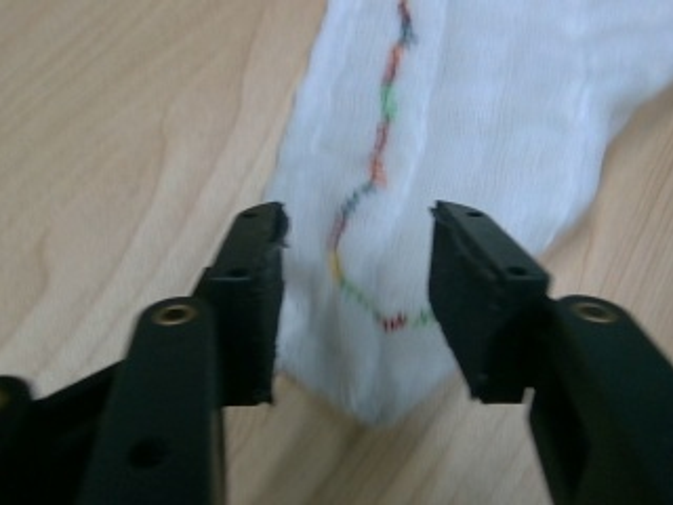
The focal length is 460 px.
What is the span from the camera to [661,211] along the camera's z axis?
0.145m

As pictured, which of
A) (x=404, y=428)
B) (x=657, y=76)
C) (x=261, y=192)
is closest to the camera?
(x=404, y=428)

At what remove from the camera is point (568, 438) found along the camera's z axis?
0.219 feet

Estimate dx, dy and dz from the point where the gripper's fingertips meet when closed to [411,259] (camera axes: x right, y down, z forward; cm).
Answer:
(1.3, 0.0, 1.5)

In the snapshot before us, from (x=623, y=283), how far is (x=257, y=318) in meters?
0.115

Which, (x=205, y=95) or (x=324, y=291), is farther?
(x=205, y=95)

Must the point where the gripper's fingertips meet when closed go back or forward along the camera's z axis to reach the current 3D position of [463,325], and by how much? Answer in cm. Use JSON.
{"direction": "back", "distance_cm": 2.3}

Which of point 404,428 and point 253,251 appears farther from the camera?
point 404,428

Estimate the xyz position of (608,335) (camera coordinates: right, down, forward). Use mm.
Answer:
(40, 12, 67)

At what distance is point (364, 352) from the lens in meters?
0.126

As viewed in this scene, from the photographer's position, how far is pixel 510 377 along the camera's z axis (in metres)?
0.080

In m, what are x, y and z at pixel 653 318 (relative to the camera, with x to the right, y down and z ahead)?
(0.092, 0.019, 0.133)

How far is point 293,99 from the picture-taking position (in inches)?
6.10

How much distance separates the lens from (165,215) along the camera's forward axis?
0.138 m

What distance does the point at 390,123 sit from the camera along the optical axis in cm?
15.3

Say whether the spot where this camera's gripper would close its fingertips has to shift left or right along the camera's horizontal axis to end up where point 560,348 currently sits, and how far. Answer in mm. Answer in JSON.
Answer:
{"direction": "right", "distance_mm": 26}

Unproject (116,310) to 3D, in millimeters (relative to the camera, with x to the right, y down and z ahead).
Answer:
(-62, 16, 127)

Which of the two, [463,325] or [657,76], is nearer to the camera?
[463,325]

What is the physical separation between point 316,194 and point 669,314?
0.360ft

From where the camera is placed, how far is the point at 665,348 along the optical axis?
0.130 m

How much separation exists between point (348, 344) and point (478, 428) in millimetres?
41

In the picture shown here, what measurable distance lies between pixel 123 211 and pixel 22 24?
89mm

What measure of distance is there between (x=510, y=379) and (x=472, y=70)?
0.394ft

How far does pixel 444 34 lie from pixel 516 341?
0.131m

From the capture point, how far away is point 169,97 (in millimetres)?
153

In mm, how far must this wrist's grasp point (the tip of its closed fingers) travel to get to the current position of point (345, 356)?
30

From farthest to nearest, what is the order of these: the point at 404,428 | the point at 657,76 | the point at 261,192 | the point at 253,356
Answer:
the point at 657,76 > the point at 261,192 > the point at 404,428 > the point at 253,356
